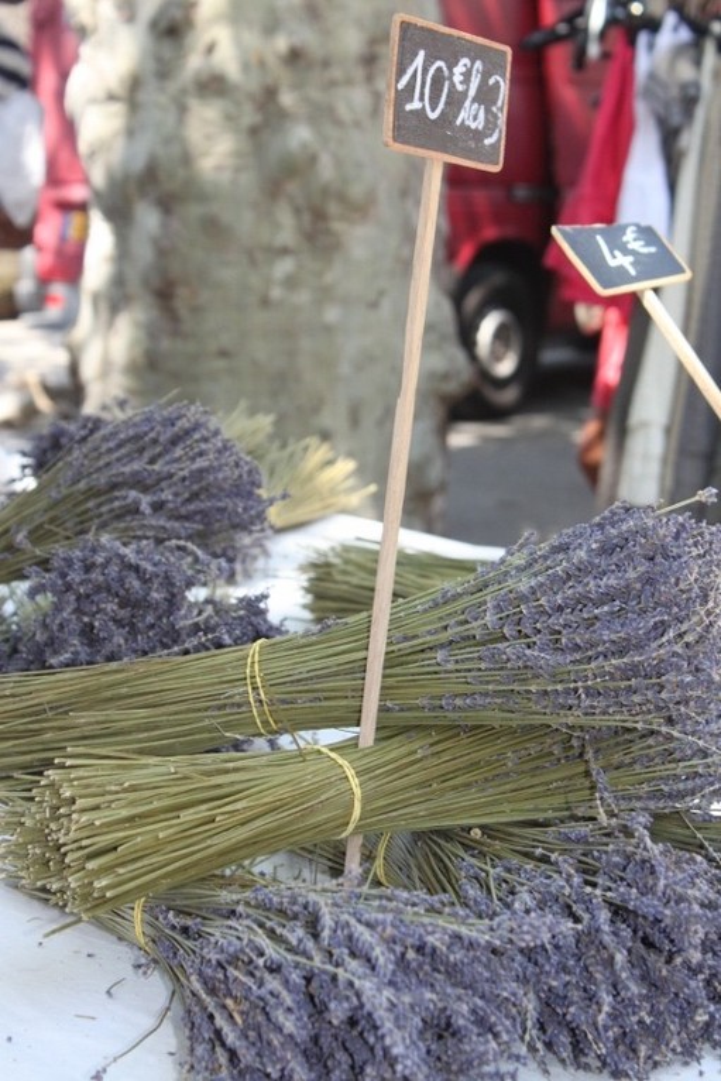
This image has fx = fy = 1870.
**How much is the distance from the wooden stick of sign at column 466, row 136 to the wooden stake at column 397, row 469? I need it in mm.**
170 millimeters

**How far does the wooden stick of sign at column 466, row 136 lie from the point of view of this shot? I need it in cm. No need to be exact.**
93 centimeters

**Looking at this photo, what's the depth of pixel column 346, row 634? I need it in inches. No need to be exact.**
37 inches

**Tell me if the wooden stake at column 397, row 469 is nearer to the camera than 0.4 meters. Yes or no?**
no

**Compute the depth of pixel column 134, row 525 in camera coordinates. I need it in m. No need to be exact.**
1.10 meters

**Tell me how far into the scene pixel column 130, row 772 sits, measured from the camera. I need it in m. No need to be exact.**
0.90 meters

